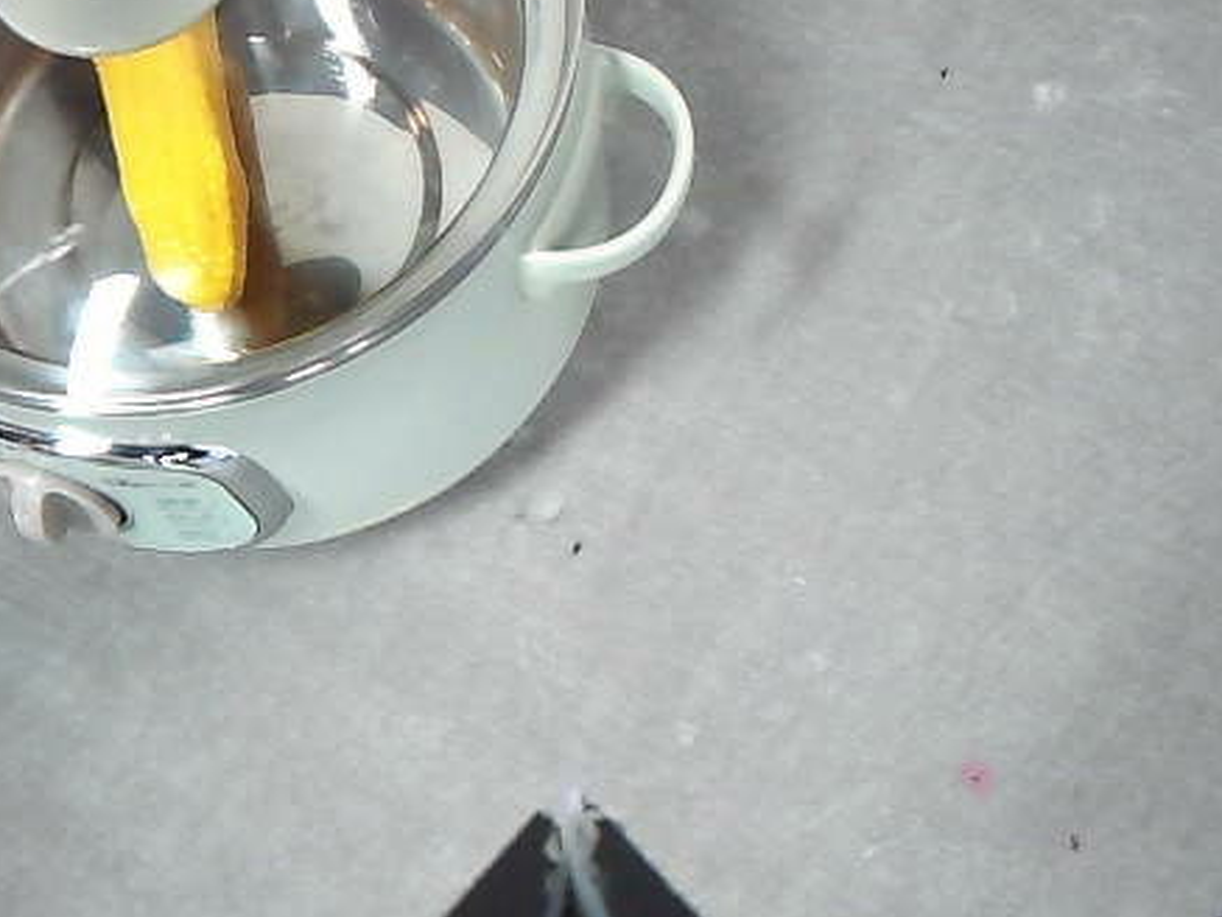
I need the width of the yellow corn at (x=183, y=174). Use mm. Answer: 35 millimetres
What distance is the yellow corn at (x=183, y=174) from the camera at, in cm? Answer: 35.9 centimetres
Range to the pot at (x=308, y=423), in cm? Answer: 34.7 centimetres
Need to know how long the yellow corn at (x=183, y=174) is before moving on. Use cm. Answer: 7.4 centimetres
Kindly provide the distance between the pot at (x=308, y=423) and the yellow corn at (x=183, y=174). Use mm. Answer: 82 millimetres
